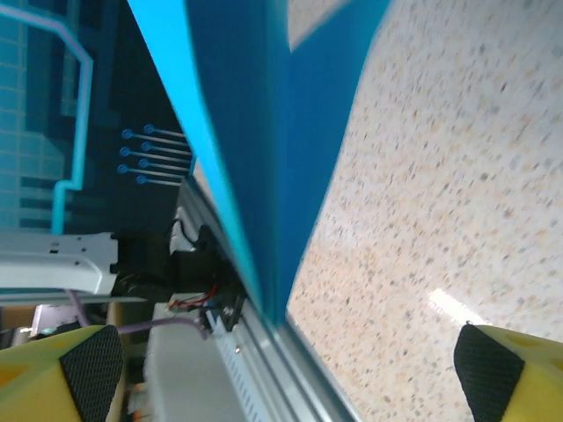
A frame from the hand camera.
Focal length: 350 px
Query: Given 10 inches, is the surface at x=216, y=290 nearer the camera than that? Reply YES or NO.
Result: NO
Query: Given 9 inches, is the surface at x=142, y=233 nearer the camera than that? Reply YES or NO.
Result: NO
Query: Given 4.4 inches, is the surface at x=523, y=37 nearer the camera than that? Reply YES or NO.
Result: NO
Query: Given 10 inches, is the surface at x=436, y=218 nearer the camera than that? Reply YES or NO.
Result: YES
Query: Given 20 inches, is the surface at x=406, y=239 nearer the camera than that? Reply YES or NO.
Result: YES
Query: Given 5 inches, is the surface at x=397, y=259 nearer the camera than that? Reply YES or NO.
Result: NO
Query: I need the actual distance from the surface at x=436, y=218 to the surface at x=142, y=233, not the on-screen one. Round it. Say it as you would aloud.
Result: Fifteen inches
